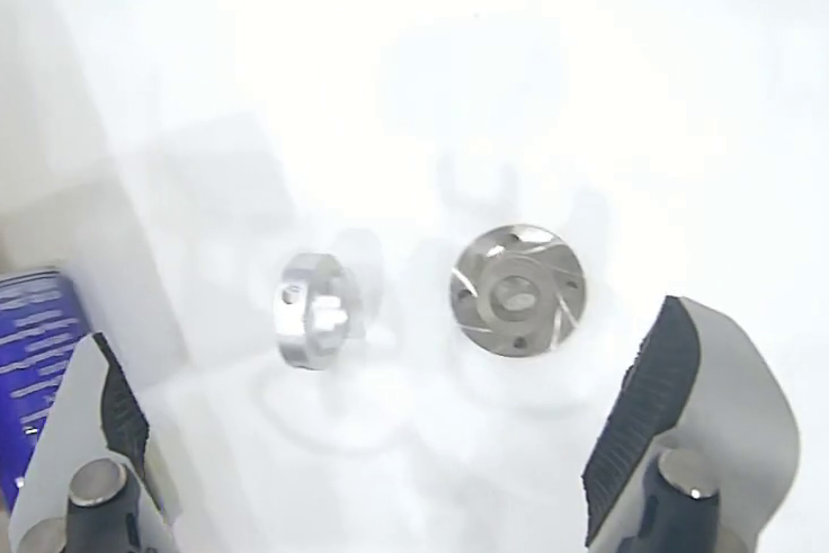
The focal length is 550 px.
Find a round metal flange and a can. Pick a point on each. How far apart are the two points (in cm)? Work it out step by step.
Round metal flange: at (518, 286), depth ≈ 23.5 cm
Can: at (7, 336), depth ≈ 24.2 cm
Offset in the image plane ≈ 23.1 cm
Depth offset = 24.2 - 23.5 = 0.7 cm
Distance = √(offset in the image plane² + depth offset²) = √(23.1² + 0.7²) = 23.1 cm
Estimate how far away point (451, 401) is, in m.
0.253
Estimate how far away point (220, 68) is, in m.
0.251
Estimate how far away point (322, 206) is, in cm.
25.1
